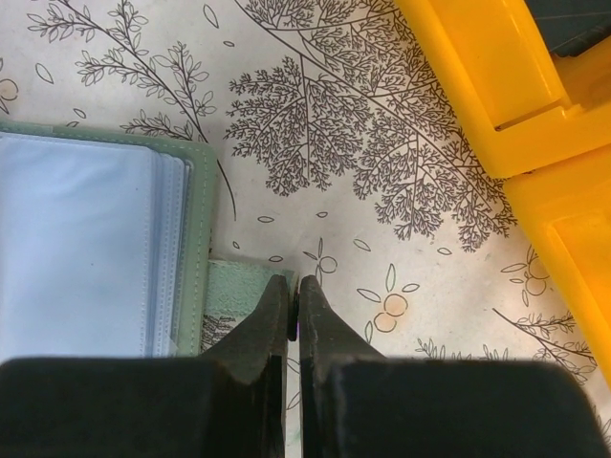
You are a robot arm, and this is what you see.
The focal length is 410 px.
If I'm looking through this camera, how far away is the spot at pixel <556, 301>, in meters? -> 0.169
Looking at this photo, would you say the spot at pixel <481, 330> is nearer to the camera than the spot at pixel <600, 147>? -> No.
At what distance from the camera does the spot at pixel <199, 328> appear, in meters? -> 0.152
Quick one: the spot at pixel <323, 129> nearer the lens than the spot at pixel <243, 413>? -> No.
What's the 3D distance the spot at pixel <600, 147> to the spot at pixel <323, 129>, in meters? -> 0.085
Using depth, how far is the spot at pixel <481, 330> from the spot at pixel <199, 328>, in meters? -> 0.112
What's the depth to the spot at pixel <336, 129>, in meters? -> 0.155
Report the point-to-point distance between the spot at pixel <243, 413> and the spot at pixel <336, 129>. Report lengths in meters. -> 0.125
